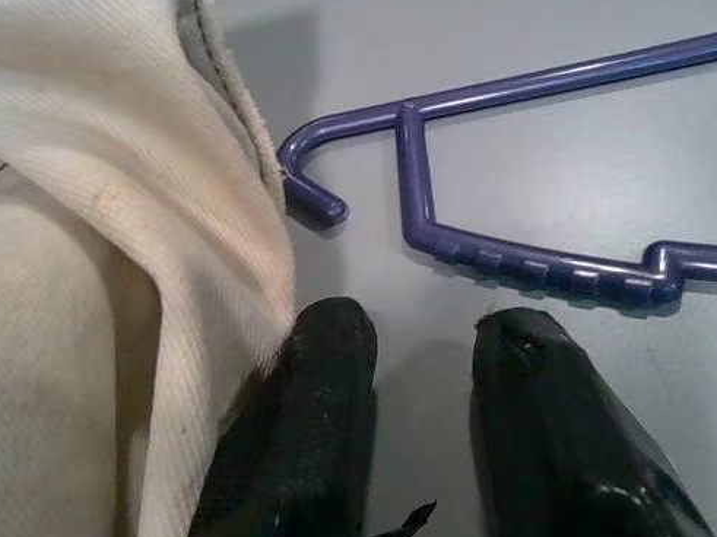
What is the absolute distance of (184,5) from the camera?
3.75 inches

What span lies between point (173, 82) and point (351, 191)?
0.067 meters

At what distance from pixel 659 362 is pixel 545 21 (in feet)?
0.346

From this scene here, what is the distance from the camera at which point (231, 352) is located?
3.08 inches

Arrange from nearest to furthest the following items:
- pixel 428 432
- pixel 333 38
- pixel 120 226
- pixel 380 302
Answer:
1. pixel 120 226
2. pixel 428 432
3. pixel 380 302
4. pixel 333 38

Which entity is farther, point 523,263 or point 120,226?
point 523,263

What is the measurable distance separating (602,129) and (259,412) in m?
0.110

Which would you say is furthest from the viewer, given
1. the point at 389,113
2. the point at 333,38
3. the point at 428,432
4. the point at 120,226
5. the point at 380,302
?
the point at 333,38

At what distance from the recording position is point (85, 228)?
0.084 metres

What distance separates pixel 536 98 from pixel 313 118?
60mm

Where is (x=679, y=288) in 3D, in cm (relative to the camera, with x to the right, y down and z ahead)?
(6.0, 0.4, 11.0)

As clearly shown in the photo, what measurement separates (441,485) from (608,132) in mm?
90

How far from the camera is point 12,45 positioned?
8.4 centimetres

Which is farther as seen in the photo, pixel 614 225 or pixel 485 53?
pixel 485 53

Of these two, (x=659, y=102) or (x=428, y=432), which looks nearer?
(x=428, y=432)

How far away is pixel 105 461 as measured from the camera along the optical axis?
7.2 centimetres

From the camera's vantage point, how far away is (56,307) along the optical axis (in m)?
0.072

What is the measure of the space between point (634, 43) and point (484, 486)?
0.120 meters

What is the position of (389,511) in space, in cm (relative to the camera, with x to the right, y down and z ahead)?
(0.5, 4.1, 9.8)

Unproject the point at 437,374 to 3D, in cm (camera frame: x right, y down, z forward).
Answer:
(1.5, 2.0, 11.3)

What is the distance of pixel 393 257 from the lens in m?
0.133

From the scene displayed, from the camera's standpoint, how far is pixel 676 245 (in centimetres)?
11.4

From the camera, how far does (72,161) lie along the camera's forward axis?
84 mm
